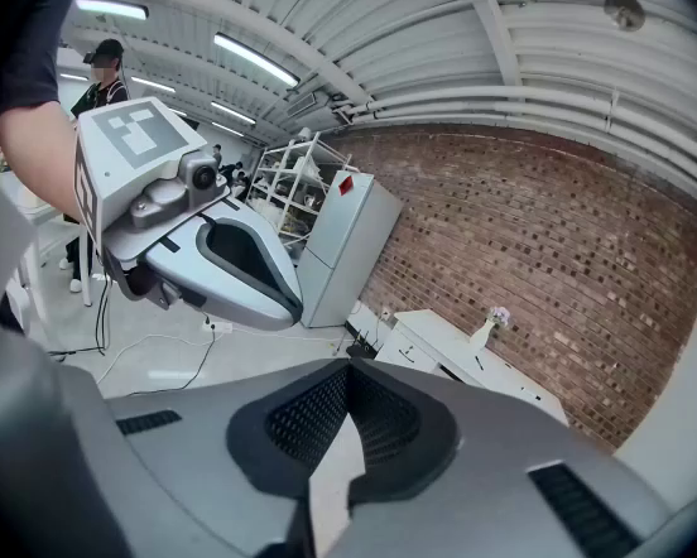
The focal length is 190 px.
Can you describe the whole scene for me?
This is an indoor workspace with a brick wall, a white ceiling with pipes and strip lights, and a shiny pale floor. A gripper fills the foreground, and another hand-held gripper with a camera and a black-and-white marker is at the left. Behind them are a fridge, a white shelving rack, a white cabinet with flowers on it, and a person in a dark cap.
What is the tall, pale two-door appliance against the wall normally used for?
Keeping food and drinks cold
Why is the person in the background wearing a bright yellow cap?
The cap isn't yellow; it is dark, close to black.
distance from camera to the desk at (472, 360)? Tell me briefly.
Around 3.1 ft.
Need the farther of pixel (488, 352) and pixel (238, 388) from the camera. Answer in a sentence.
The more distant is pixel (488, 352).
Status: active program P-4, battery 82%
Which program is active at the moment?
P-4
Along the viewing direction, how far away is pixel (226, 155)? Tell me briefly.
About 16.2 ft.
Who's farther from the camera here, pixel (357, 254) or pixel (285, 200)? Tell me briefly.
pixel (285, 200)
